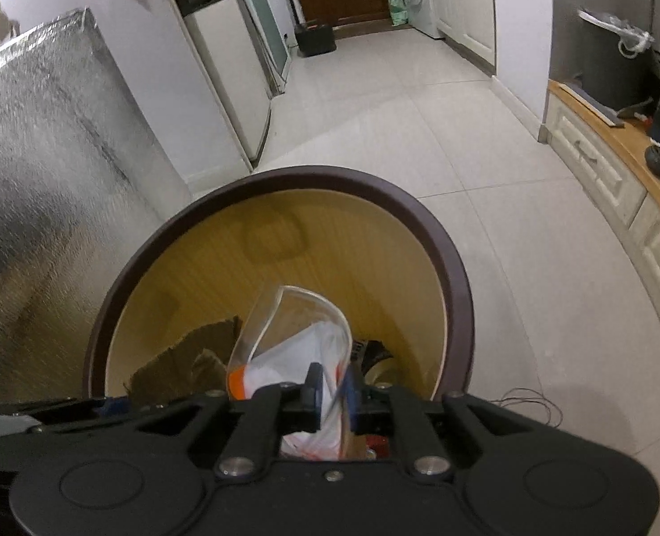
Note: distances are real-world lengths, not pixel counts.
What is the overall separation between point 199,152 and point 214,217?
3.147 feet

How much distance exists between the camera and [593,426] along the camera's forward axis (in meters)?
0.45

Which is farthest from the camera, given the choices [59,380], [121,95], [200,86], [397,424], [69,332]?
[200,86]

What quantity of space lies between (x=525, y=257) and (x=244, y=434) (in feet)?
2.69

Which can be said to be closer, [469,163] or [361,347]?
[361,347]

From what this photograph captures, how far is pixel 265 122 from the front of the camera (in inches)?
51.90

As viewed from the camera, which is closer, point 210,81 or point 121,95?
point 121,95

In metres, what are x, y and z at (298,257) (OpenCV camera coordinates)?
(-0.029, -0.010, 0.297)

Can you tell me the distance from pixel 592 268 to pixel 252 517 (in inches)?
35.51

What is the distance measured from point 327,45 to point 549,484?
7.976ft

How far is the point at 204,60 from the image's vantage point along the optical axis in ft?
2.75

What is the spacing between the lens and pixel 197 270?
271 millimetres

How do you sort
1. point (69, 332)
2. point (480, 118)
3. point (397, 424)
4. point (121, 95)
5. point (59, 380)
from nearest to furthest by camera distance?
point (397, 424) < point (59, 380) < point (69, 332) < point (121, 95) < point (480, 118)

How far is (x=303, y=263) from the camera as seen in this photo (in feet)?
0.99

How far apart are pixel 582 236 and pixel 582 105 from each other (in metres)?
0.39

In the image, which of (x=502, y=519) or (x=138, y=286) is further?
(x=138, y=286)

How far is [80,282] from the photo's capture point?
263 millimetres

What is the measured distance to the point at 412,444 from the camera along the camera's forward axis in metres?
0.06

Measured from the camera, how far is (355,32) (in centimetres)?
214.4

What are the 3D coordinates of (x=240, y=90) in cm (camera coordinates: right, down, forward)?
(-33.3, -65.9, 107.4)

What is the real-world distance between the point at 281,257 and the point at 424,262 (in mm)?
149

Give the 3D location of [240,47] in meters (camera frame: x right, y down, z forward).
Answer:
(-0.364, -0.905, 1.101)

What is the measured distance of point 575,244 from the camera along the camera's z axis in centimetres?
69.3
